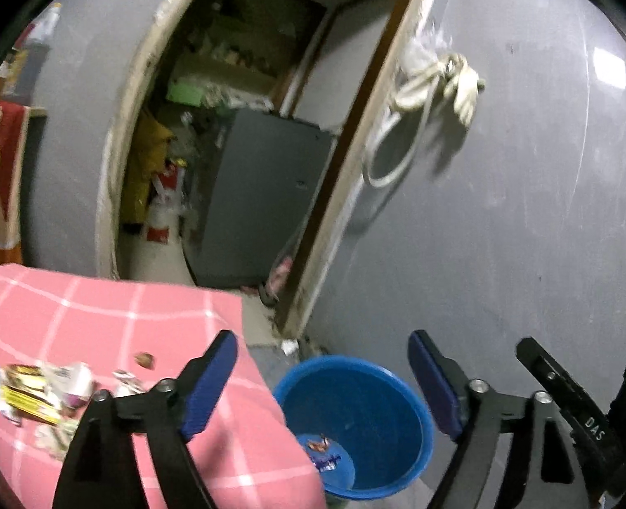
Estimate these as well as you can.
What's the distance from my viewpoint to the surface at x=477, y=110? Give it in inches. Close to 21.7 in.
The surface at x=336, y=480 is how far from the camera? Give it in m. Around 0.396 m.
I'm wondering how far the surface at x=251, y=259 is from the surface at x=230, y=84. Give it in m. I get 1.329 m.
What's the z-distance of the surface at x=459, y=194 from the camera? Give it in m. I'd estimate 0.615 m.
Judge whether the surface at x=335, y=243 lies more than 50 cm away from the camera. yes
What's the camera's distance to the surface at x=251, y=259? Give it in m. It's 1.195 m away.
